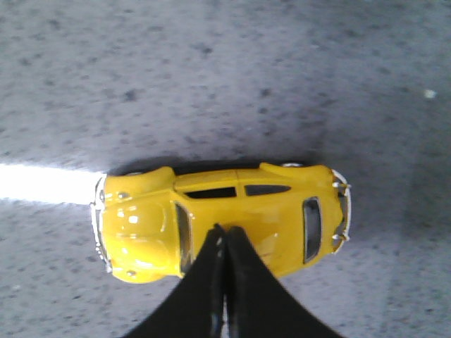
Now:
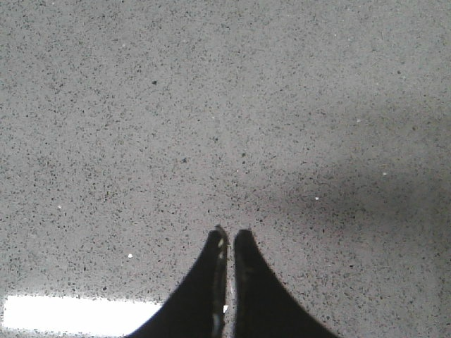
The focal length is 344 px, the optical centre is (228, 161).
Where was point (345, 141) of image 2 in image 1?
out of view
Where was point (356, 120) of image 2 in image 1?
out of view
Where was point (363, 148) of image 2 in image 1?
out of view
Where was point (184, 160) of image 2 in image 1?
[129, 96]
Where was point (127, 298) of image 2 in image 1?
out of view
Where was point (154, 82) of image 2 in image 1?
out of view
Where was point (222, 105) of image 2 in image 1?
out of view
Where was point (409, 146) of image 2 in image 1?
out of view
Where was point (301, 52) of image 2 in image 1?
out of view
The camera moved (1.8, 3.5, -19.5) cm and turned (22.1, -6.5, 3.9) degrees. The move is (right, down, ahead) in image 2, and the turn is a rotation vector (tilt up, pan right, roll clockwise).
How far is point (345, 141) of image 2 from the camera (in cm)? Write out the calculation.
Same point in image 1: out of view, so can't triangulate
Estimated depth ≈ 34.6 cm
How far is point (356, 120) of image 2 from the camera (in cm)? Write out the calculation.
Same point in image 1: out of view, so can't triangulate
Estimated depth ≈ 35.0 cm
